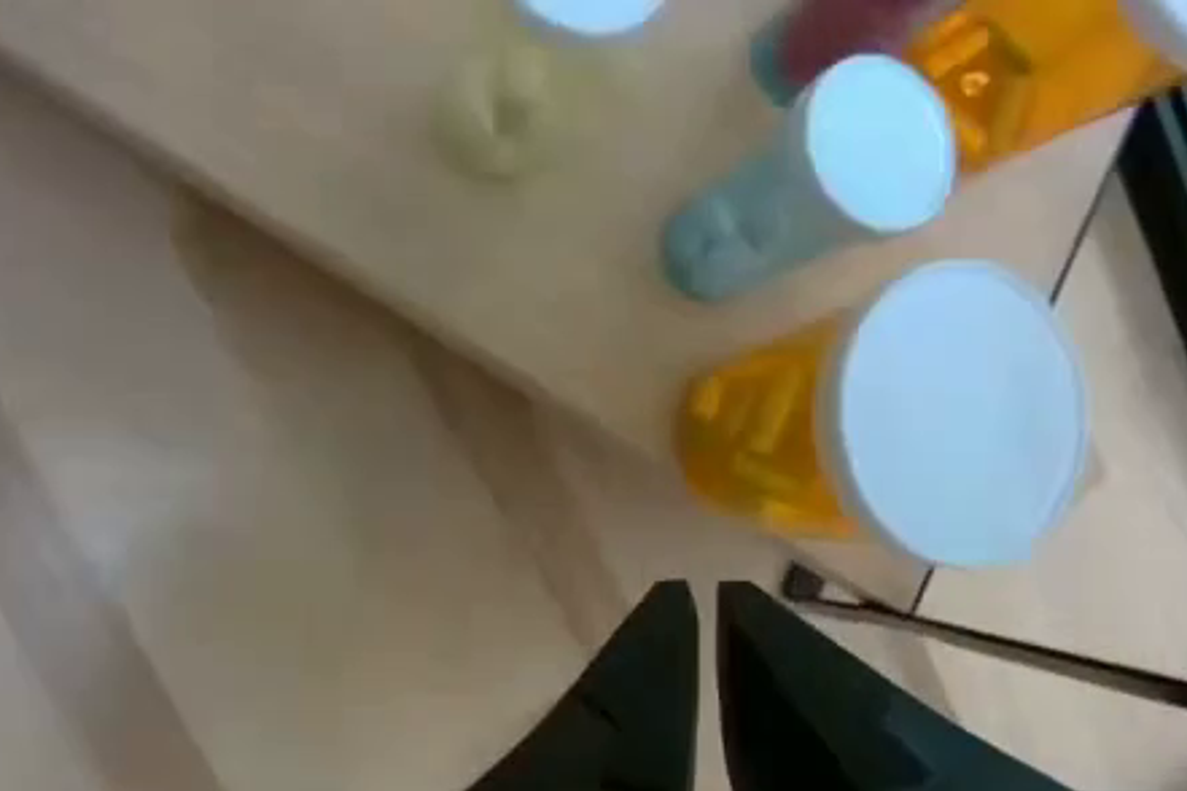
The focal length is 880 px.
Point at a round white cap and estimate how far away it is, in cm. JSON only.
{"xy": [873, 117], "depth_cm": 12.6}
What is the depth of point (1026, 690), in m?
0.264
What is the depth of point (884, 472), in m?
0.121
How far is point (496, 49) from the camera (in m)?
0.170
